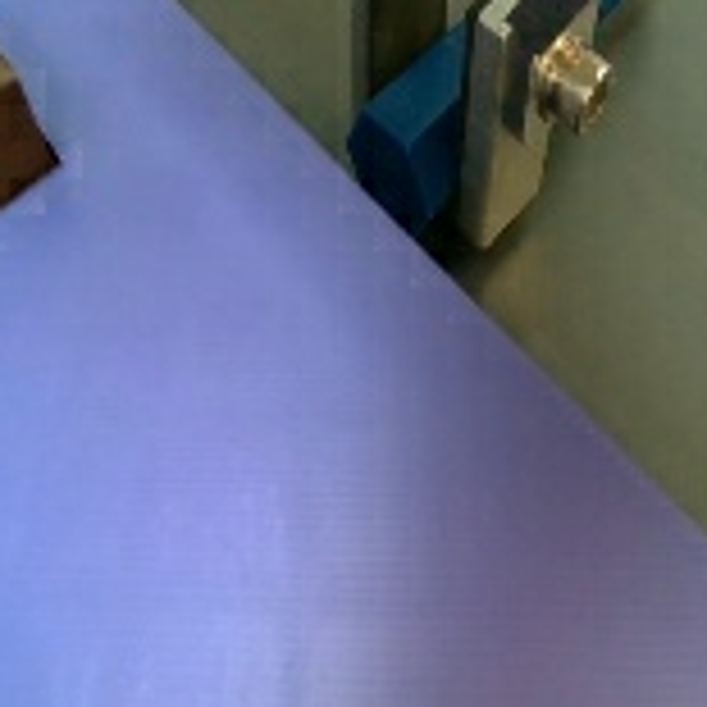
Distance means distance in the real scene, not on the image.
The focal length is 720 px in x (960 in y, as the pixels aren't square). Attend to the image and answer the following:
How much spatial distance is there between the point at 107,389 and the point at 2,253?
0.020 metres

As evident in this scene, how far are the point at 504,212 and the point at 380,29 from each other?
36mm

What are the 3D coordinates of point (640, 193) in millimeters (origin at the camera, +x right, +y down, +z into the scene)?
(62, -26, 149)

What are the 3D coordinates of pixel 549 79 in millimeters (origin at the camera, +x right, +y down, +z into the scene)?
(32, -34, 114)

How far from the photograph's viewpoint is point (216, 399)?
70 millimetres

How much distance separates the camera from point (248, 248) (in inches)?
3.07

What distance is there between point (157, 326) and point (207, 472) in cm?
1.4

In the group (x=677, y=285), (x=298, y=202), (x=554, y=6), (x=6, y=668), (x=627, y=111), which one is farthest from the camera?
(x=627, y=111)

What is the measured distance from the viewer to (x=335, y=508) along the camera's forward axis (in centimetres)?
6.4

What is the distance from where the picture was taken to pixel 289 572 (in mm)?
62

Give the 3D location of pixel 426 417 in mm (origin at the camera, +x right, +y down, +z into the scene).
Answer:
(7, 4, 67)

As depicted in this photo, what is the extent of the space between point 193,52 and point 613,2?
4.60 inches

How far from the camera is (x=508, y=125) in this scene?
0.121 m

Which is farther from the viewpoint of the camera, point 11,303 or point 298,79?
point 298,79

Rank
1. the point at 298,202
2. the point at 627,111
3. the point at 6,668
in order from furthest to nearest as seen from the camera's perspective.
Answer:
1. the point at 627,111
2. the point at 298,202
3. the point at 6,668

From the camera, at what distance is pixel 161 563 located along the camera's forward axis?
0.063m

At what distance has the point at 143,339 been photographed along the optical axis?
7.4 cm

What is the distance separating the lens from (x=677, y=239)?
143 mm

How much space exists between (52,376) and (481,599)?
4.4 cm

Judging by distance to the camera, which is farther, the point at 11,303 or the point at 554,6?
the point at 554,6

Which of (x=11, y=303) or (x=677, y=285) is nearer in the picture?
(x=11, y=303)

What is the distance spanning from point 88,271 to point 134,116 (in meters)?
0.019

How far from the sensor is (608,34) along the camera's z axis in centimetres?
17.3
